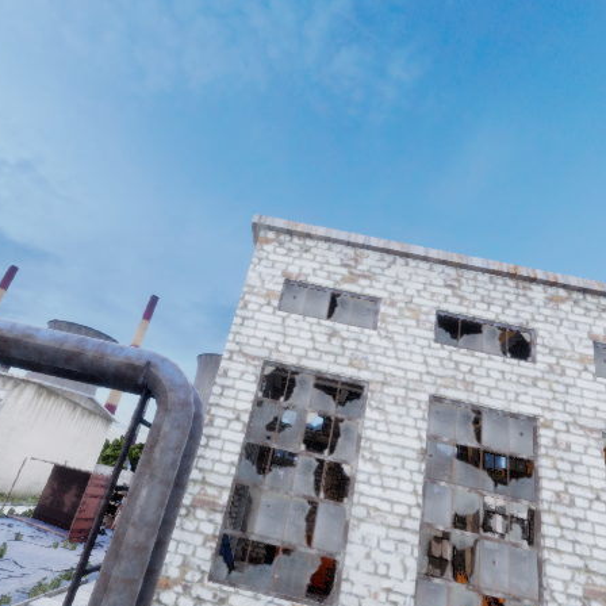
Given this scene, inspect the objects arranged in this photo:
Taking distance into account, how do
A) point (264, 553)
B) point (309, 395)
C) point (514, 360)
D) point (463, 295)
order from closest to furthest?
1. point (514, 360)
2. point (463, 295)
3. point (264, 553)
4. point (309, 395)

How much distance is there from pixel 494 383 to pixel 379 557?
5.28m

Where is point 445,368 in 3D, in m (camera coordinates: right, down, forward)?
(3.91, 1.80, 11.84)

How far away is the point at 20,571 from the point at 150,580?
11.3 metres

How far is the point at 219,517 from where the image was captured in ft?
33.2

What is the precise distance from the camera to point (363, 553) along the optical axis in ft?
32.5

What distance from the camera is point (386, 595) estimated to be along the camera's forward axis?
9.60 metres

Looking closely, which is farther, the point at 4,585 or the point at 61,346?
the point at 4,585

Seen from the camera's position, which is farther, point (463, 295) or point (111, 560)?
point (463, 295)

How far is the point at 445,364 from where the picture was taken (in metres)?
11.9

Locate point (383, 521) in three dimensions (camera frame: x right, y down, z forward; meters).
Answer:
(1.89, 5.09, 10.21)

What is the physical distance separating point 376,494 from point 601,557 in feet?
17.3

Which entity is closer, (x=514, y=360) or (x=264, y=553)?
(x=514, y=360)

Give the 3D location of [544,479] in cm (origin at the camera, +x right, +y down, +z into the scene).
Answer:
(595, 435, 1075)

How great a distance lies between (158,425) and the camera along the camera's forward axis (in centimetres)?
663

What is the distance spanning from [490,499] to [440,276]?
41.8 m

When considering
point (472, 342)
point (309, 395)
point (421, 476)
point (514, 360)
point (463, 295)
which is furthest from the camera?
point (309, 395)

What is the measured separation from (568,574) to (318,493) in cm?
1891

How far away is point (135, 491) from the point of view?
245 inches

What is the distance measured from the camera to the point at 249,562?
83.4 feet

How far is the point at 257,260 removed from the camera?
42.8 ft

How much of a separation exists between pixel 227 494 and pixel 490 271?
31.5ft

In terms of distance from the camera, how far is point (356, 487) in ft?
34.4
